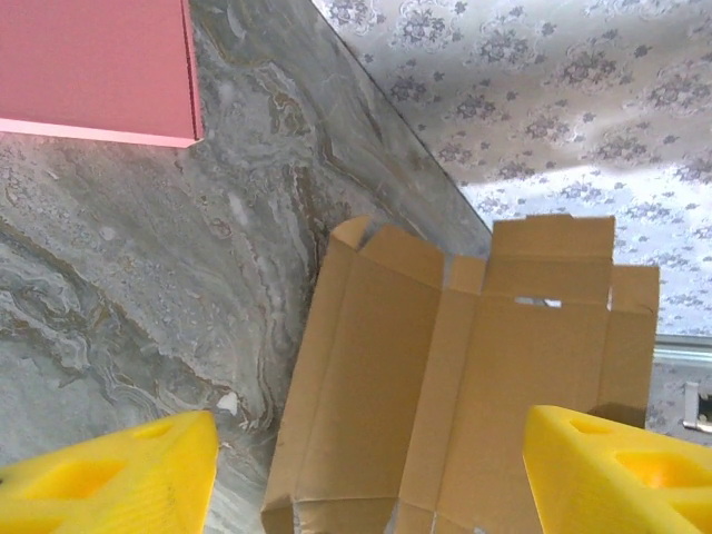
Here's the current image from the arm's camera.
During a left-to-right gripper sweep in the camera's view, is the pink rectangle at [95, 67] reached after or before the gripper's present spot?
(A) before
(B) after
A

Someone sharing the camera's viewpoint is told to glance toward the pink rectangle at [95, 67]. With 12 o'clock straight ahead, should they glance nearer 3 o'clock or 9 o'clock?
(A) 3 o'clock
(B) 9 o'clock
B

